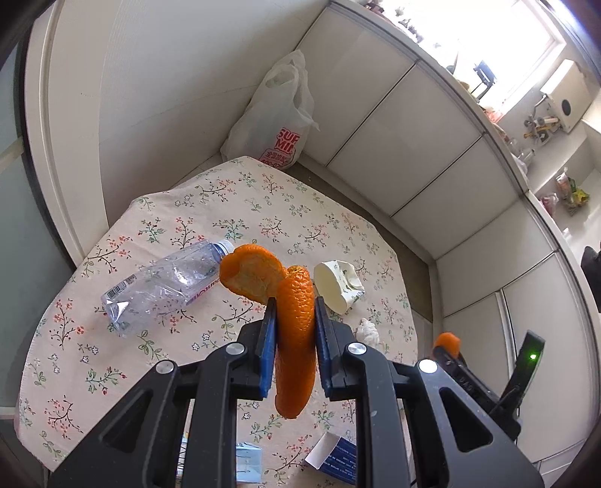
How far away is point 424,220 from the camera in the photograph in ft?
3.36

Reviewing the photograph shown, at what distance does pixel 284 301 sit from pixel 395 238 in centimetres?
117.7

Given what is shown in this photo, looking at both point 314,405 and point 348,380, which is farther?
point 314,405

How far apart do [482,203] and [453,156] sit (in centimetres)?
30.2

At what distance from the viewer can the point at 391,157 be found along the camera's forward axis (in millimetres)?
872

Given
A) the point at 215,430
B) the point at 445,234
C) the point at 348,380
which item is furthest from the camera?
the point at 445,234

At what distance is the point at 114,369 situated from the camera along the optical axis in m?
0.17

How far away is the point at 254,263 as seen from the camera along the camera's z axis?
0.12 metres

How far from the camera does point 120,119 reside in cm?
25.5

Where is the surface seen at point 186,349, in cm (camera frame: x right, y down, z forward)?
(-12.8, 11.8, 23.1)

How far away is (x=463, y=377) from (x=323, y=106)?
3.118 feet

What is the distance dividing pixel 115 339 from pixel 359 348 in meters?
0.26

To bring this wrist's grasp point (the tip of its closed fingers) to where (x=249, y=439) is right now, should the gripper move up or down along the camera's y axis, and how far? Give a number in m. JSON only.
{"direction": "down", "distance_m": 0.194}

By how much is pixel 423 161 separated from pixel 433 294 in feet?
2.28

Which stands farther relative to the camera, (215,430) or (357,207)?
(357,207)

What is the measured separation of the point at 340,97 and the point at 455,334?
1.09 m

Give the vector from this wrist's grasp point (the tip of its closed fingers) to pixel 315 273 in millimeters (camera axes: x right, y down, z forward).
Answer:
(32, 5, 246)

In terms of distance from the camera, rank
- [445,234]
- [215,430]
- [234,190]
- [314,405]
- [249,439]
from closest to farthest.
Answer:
[215,430], [249,439], [314,405], [234,190], [445,234]

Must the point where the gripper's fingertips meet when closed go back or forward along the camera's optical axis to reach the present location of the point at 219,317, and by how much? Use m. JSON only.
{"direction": "forward", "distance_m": 0.143}

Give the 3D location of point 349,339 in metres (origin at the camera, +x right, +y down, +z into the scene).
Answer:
(0.021, 0.037, 0.087)

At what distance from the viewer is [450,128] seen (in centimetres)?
68.6

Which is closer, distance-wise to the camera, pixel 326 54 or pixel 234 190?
pixel 234 190

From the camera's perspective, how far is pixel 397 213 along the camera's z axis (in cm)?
105.1

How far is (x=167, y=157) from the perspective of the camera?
0.50 meters

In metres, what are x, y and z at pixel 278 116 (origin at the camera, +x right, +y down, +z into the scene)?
(-0.061, -0.443, 0.690)

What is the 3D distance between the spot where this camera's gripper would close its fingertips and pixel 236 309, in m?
0.18

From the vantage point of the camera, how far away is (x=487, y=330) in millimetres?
633
